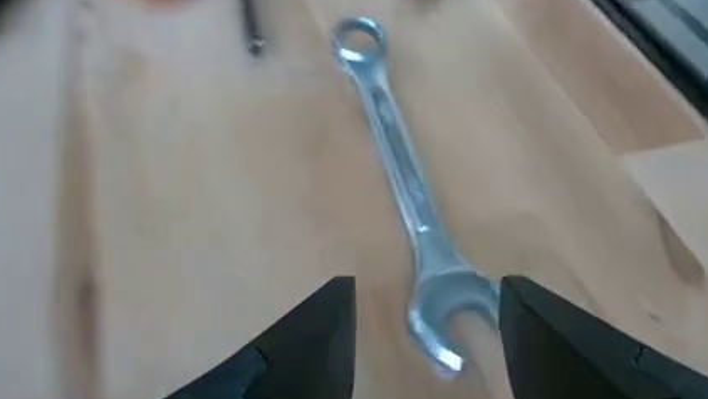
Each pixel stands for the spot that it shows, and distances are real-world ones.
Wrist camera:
Find the distance between point 193,324 and point 650,168. No need to be exact. Answer: 0.16 metres.
Where along the depth axis is point 650,168, counting from the camera? No need to be exact. Answer: 0.19 metres.
depth from camera for point 198,54
No need to be exact. Answer: 0.21 metres.
